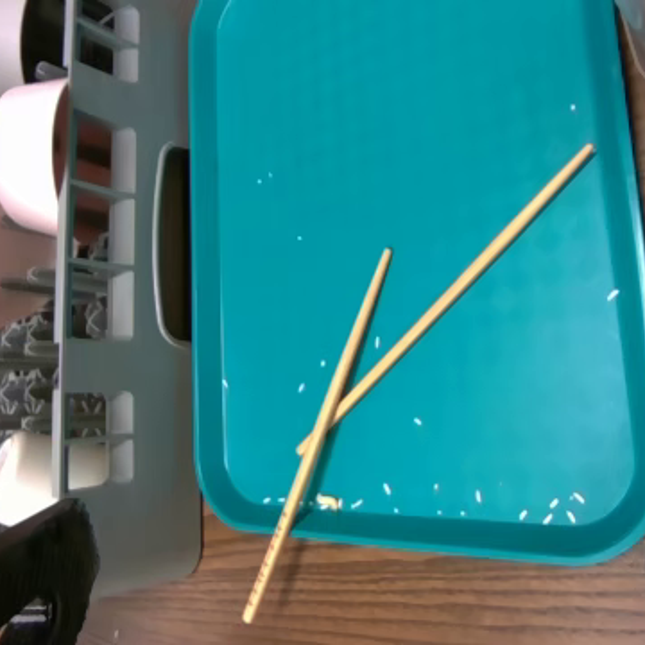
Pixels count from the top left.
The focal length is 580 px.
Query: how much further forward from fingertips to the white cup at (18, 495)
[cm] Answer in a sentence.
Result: Projected onto the approach axis, the distance from the fingertips to the white cup at (18, 495) comes to 21 centimetres.
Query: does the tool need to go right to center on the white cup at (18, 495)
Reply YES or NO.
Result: NO.
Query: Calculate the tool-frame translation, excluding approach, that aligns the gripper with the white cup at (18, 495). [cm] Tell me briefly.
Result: The gripper should go 22 centimetres left and 18 centimetres down.
